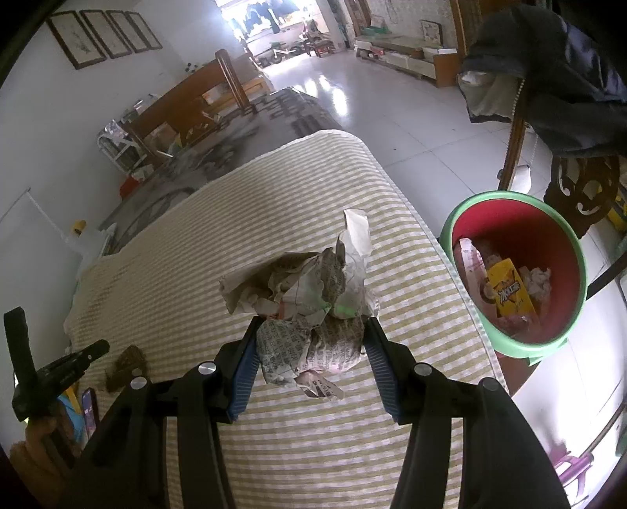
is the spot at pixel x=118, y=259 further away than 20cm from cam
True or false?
true
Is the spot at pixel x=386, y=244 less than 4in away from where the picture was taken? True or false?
false
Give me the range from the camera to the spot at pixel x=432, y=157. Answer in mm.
1228mm
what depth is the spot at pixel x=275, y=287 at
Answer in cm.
11cm
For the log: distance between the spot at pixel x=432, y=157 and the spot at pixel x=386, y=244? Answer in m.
1.35m
